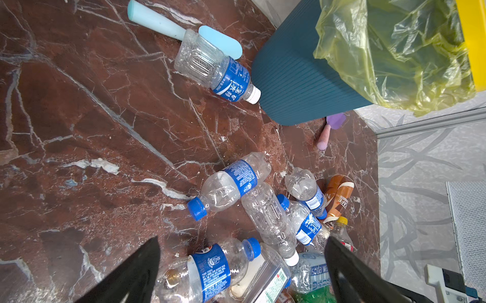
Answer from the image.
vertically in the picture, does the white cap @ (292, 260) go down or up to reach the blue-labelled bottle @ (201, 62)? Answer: Up.
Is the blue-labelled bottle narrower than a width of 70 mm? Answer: Yep.
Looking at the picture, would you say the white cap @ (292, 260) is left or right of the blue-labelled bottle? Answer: Right.
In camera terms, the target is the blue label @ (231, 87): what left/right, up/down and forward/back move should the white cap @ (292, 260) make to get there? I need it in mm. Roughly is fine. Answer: Left by 116 mm / up by 302 mm / back by 32 mm.
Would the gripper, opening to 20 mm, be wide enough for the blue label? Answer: Nope.
